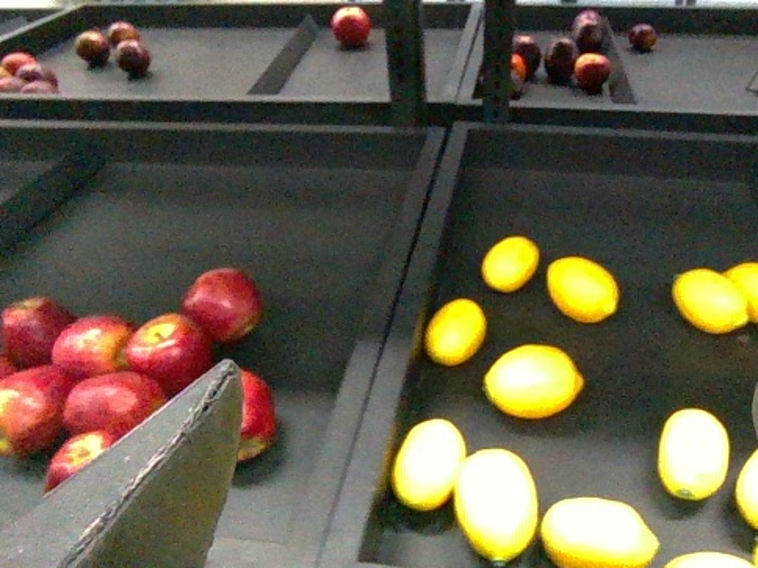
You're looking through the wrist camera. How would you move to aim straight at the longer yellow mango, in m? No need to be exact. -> right 0.10, then down 0.34
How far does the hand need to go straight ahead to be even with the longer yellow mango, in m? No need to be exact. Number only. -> 0.21
